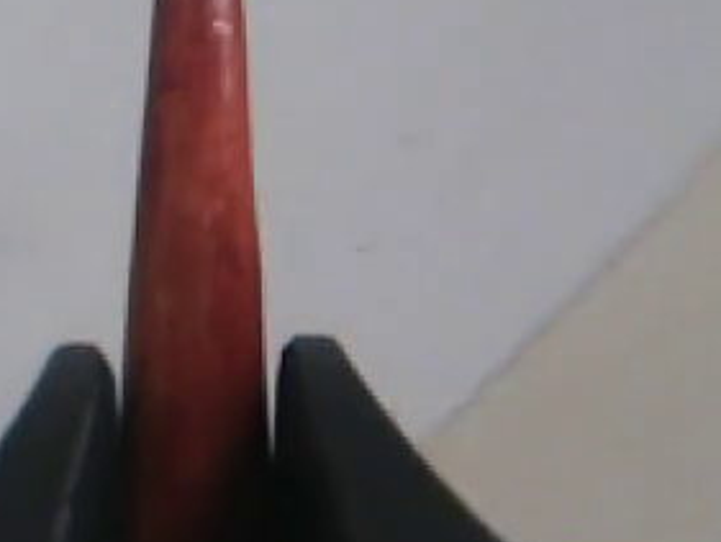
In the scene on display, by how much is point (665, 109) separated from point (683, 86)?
0.43 inches

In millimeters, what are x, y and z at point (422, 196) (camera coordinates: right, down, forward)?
(24, -29, 492)

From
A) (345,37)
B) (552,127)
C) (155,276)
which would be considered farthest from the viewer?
(552,127)

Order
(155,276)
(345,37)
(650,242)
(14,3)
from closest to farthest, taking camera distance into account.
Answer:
(155,276), (14,3), (345,37), (650,242)

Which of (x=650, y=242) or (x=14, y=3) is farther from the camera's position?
(x=650, y=242)

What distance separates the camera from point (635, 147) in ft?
1.66

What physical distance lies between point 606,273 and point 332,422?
1.488 ft

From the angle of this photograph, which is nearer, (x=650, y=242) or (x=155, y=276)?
(x=155, y=276)

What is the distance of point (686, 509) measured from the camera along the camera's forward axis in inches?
19.04

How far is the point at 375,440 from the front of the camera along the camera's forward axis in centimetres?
10.0

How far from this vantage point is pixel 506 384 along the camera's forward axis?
22.18 inches

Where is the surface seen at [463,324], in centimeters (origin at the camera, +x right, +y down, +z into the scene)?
(4.1, 2.1, 53.6)

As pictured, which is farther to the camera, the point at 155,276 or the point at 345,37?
the point at 345,37

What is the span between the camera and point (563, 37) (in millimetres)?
468

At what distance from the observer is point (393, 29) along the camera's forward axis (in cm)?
44.5

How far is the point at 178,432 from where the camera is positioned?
103 mm

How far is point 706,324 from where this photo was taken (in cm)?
51.8

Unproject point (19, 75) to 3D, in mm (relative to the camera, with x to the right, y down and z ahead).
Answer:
(-114, -65, 412)

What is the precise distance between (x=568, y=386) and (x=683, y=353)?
2.02 inches

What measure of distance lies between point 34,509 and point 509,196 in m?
0.43

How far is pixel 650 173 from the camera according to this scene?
0.52 m

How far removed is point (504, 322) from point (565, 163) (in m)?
0.08

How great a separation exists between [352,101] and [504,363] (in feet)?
0.50
